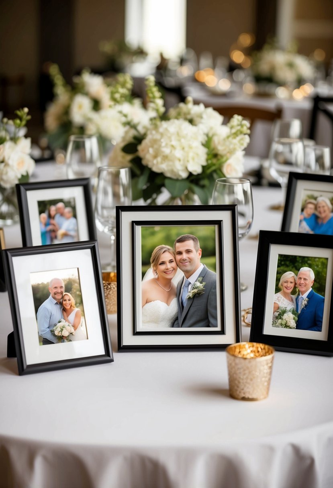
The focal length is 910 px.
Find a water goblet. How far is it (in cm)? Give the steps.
Location: (239, 198)
Opposite edges: (230, 178), (246, 289)
Size in pixels = √((246 - 230)² + (289 - 178)²) = 112 px
Actual size ≈ 20.1 cm
Distance = focal length · actual size / size in pixels = 910 · 20.1 / 112 = 163.3 cm
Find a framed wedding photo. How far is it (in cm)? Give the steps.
Location: (178, 277)
Opposite edges: (176, 349), (178, 206)
Size in pixels = √((178 - 176)² + (349 - 206)²) = 143 px
Actual size ≈ 22.2 cm
Distance = focal length · actual size / size in pixels = 910 · 22.2 / 143 = 141.3 cm
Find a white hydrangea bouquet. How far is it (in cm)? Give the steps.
Location: (181, 150)
Opposite edges: (110, 159), (248, 141)
Size in pixels = √((248 - 110)² + (159 - 141)²) = 139 px
Actual size ≈ 28.0 cm
Distance = focal length · actual size / size in pixels = 910 · 28.0 / 139 = 183.3 cm
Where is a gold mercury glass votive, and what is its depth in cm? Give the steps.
Location: (249, 370)
Opposite edges: (248, 400), (250, 342)
Size in pixels = √((250 - 248)² + (400 - 342)²) = 58 px
Actual size ≈ 8.1 cm
Distance = focal length · actual size / size in pixels = 910 · 8.1 / 58 = 127.1 cm
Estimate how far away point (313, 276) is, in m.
1.395
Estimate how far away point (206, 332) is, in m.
1.389
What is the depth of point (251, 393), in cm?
126.2
